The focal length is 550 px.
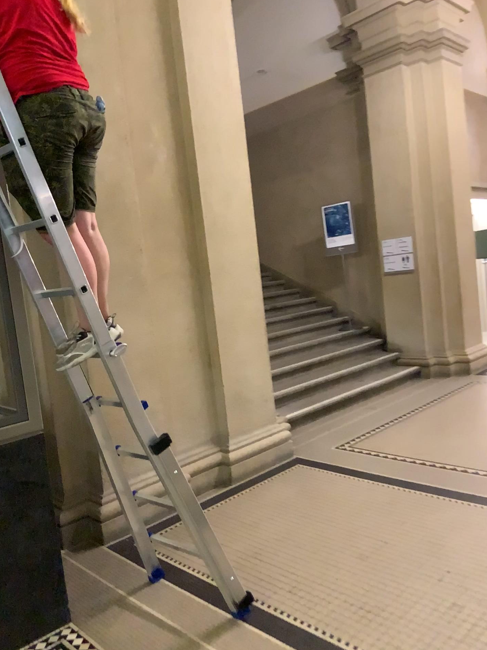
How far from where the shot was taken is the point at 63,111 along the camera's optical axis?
1.96m

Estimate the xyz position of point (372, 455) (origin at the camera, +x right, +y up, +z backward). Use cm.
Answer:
(102, -104, -435)

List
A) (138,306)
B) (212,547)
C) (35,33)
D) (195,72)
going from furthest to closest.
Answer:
(195,72) → (138,306) → (212,547) → (35,33)

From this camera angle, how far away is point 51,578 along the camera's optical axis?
8.46ft

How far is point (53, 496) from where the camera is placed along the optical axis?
8.50ft

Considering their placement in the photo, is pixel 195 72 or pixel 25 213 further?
pixel 195 72

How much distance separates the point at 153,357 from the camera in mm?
3813

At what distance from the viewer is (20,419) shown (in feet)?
8.30

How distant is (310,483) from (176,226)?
2104mm

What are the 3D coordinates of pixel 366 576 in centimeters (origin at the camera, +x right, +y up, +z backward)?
(61, -124, -269)

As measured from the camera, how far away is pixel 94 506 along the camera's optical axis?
3.54 meters

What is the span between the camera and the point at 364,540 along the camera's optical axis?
10.0ft

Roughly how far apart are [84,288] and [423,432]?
11.6 ft

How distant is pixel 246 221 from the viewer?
439cm

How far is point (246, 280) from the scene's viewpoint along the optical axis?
4369 millimetres

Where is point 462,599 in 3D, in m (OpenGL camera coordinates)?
(0.97, -1.22, -2.43)

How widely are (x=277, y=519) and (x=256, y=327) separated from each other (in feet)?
5.21

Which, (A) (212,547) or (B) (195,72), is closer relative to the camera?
(A) (212,547)

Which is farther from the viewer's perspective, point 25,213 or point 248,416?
point 248,416

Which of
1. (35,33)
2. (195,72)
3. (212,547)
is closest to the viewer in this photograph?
(35,33)

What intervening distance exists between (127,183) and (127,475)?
75.9 inches

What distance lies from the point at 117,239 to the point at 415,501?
8.40ft

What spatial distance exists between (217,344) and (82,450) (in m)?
1.28
